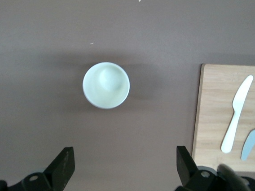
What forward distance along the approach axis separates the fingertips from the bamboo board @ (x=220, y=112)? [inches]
7.8 inches.
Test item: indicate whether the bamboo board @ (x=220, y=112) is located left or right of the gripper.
Right for the bamboo board @ (x=220, y=112).
